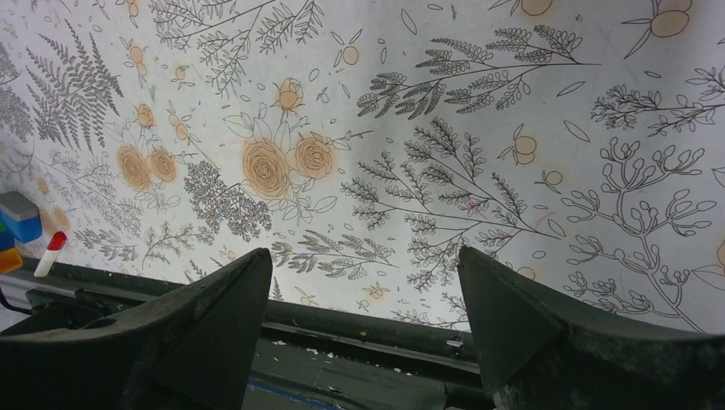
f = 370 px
Query: Depth to the point at (492, 68), please. [millimeters] No need to be exact. Number only.
Result: 167
Query: Estimate the true distance between the point at (599, 332) and the point at (349, 290). [millimeters] No need to be exact. Number only.
Result: 204
Query: Tell me if the point at (229, 111) is nearer to the camera than 150mm. Answer yes or no.
Result: no
